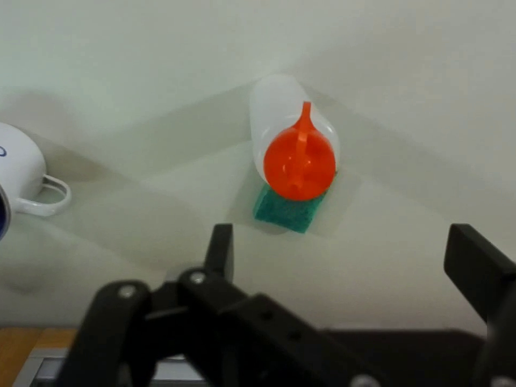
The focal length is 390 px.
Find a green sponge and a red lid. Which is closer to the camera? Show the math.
Green sponge: at (286, 213), depth ~ 42.6 cm
Red lid: at (298, 157), depth ~ 22.5 cm
Depths: 22.5 < 42.6
Closer to the camera: red lid
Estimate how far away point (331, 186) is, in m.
0.430
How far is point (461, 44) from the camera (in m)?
0.368
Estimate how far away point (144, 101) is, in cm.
37.4
